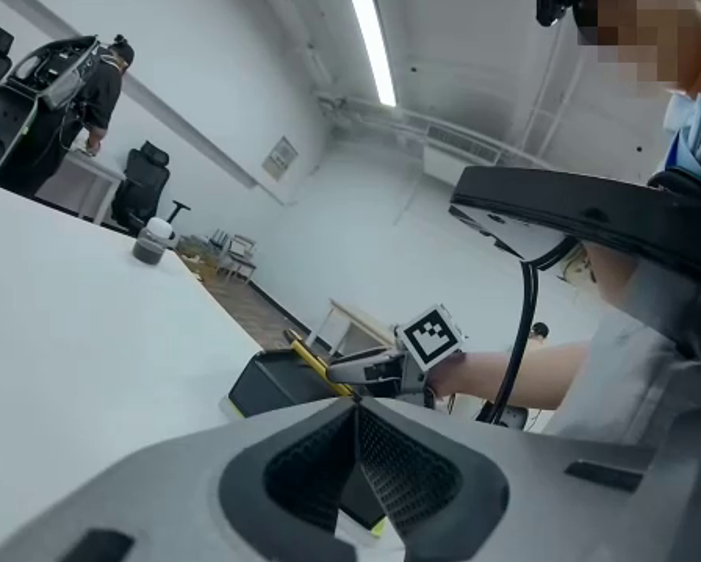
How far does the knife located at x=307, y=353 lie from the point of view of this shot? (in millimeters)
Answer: About 356 mm
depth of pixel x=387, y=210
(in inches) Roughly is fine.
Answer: About 130 in
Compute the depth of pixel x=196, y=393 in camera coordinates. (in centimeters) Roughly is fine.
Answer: About 27 cm
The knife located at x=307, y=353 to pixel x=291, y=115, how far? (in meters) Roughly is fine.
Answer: About 3.64 m
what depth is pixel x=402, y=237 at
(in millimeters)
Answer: About 3168 mm
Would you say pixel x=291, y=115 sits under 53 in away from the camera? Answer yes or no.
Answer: No
